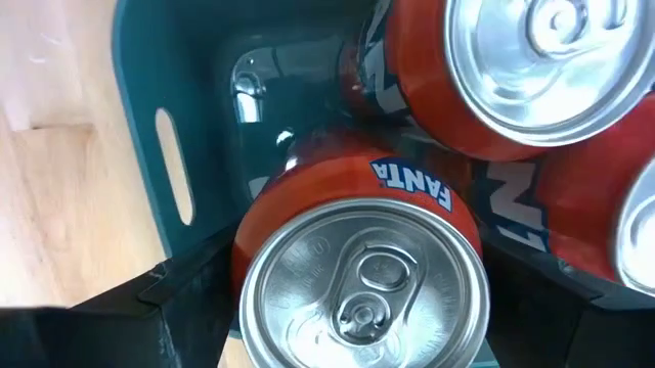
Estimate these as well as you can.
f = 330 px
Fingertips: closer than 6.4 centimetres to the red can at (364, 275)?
yes
